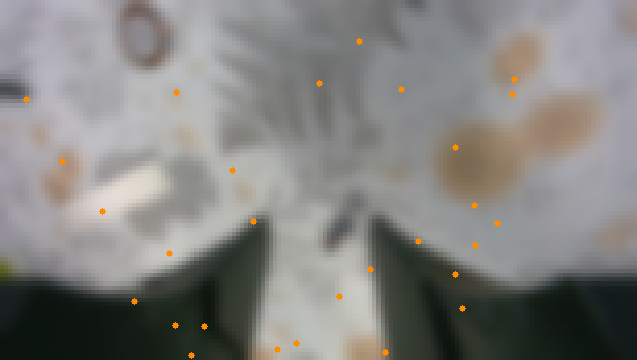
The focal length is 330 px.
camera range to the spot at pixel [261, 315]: 11.0in
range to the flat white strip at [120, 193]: 11.0in
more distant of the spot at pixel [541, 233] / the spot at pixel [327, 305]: The spot at pixel [327, 305]
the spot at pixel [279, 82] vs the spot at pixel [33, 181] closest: The spot at pixel [279, 82]
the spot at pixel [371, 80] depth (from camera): 7.1in
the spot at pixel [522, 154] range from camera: 6.6in
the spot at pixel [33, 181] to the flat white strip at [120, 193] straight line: 4.6in
